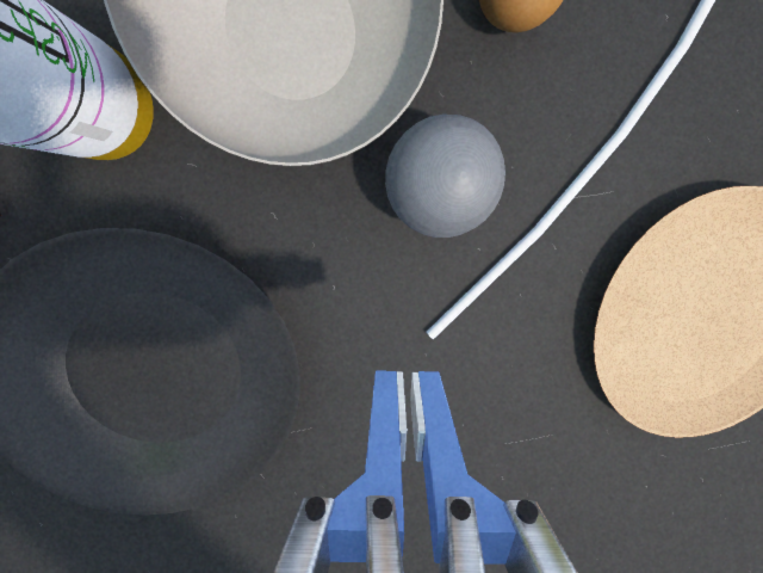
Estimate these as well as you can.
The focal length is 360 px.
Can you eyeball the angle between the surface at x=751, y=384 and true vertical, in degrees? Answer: 62
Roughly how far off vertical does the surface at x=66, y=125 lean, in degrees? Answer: 0
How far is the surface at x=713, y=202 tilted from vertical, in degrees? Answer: 58
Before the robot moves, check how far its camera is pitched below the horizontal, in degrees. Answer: 75
